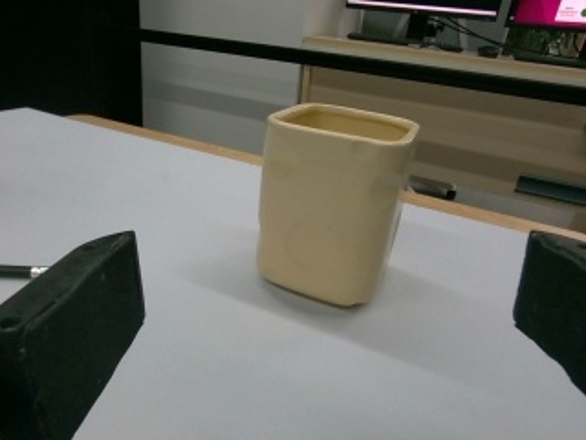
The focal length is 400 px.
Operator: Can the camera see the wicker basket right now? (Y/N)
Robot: N
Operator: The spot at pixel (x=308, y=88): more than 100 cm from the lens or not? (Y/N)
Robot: Y
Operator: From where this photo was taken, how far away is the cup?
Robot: 21.6 cm
